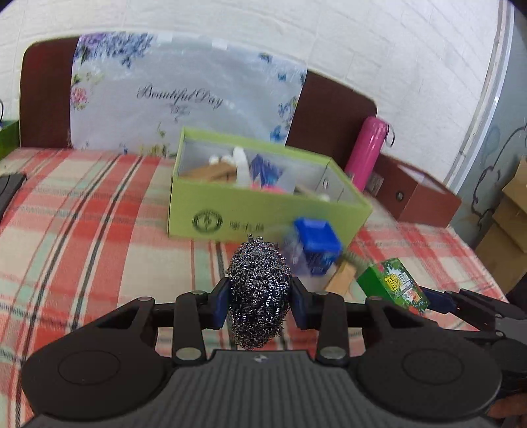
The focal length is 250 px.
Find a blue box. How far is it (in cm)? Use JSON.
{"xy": [322, 247], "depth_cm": 28.4}
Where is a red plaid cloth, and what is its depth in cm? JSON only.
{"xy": [85, 244], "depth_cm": 24.0}
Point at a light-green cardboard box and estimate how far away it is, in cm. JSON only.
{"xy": [216, 211], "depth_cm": 28.3}
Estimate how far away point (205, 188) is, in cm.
25.8
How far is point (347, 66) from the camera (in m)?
0.454
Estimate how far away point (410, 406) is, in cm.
3.4
